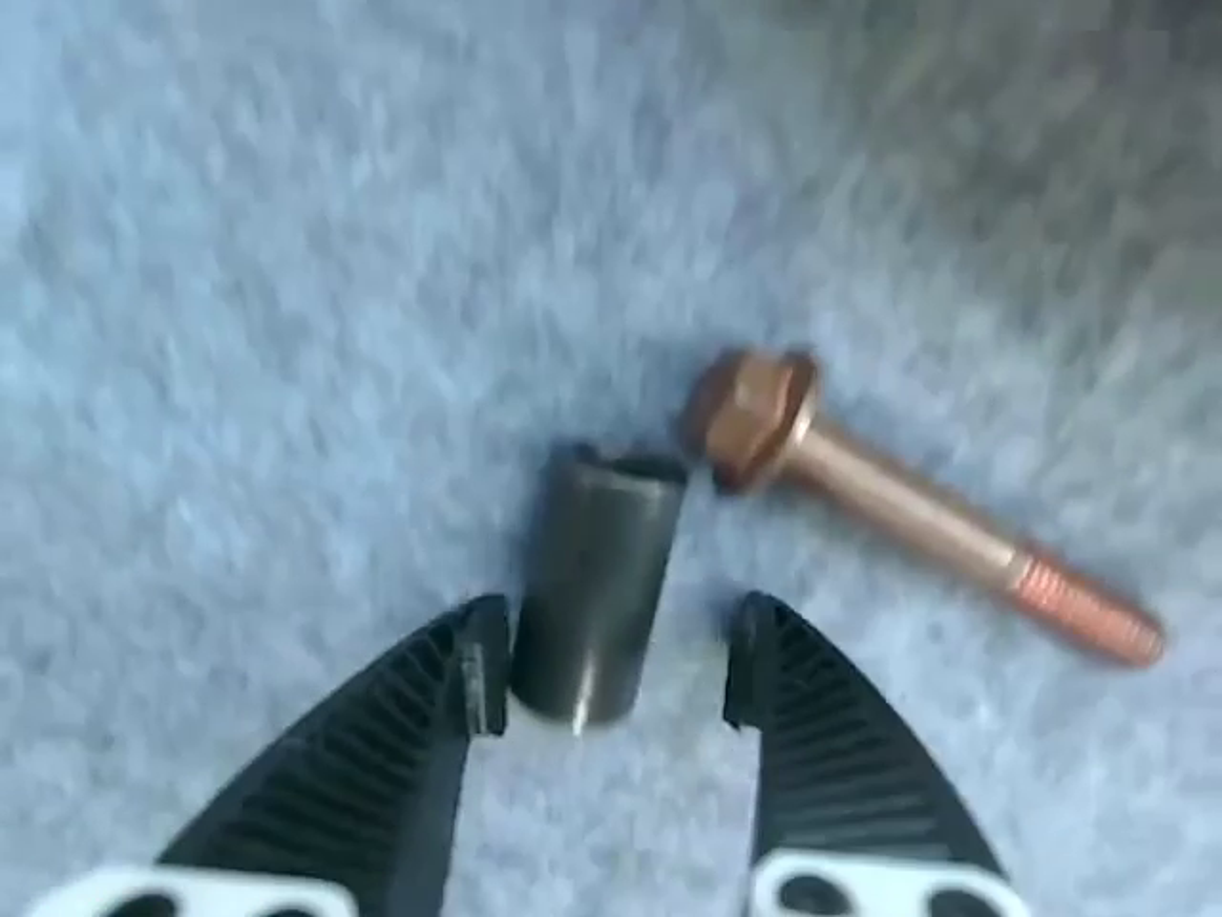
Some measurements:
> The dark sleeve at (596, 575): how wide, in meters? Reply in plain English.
The real-world width of the dark sleeve at (596, 575) is close to 0.019 meters.
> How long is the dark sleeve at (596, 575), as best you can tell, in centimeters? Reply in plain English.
The actual length of the dark sleeve at (596, 575) is close to 3.6 centimeters.
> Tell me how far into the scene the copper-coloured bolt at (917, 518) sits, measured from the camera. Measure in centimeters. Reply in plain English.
From the viewpoint of this photo, the copper-coloured bolt at (917, 518) is 11.6 centimeters away.
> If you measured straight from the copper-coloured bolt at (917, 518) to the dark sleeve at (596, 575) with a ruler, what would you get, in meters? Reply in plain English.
The copper-coloured bolt at (917, 518) and the dark sleeve at (596, 575) sit about 0.043 meters from each other.
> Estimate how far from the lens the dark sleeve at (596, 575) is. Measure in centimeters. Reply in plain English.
The z-distance from the camera to the dark sleeve at (596, 575) is 11.6 centimeters.
